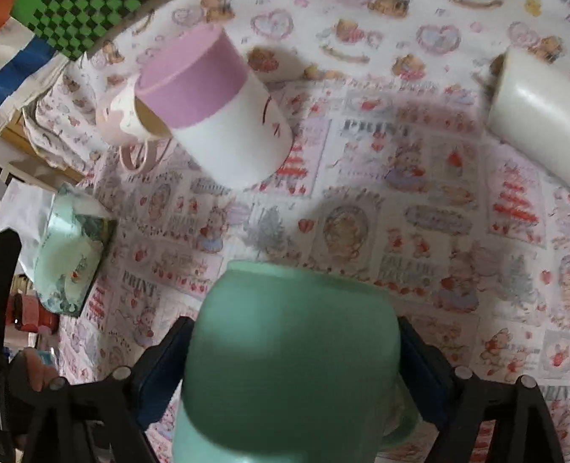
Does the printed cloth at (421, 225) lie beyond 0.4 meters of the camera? No
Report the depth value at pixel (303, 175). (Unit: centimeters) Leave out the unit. 18.2
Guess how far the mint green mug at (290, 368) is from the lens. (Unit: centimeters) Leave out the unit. 6.9
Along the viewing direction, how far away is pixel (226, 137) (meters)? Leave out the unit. 0.148
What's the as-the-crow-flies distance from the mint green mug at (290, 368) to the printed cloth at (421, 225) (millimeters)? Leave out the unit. 120
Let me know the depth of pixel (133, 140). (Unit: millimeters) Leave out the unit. 224
